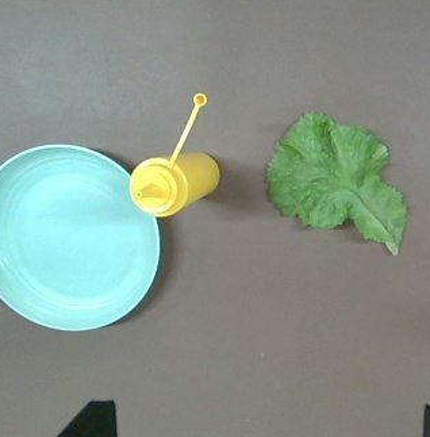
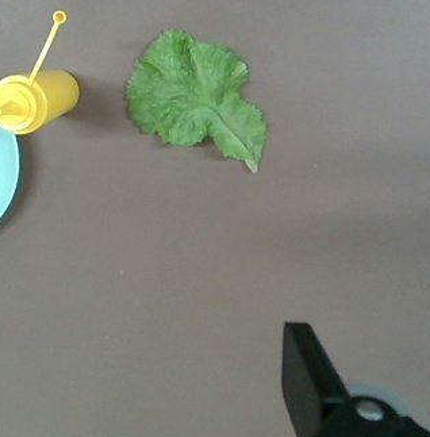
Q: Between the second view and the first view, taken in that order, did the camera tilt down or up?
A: up
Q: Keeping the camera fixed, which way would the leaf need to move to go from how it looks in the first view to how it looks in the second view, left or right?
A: left
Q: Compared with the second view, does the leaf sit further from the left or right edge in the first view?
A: left
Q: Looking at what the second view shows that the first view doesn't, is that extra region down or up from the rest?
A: down
